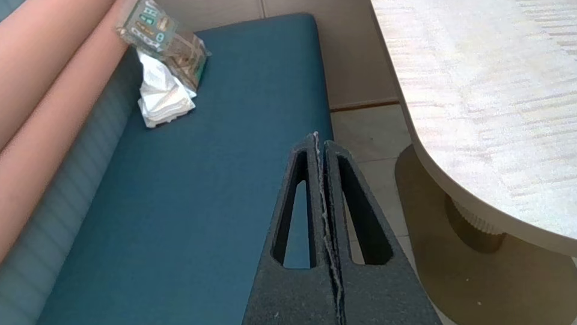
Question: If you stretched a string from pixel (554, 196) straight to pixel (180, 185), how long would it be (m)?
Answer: 0.70

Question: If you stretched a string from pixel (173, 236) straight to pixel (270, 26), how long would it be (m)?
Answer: 0.88

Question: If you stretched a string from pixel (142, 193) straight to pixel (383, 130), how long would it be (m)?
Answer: 1.01

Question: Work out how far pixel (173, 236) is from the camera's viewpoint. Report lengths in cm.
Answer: 75

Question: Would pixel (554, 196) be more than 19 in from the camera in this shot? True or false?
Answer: false

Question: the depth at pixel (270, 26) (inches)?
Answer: 53

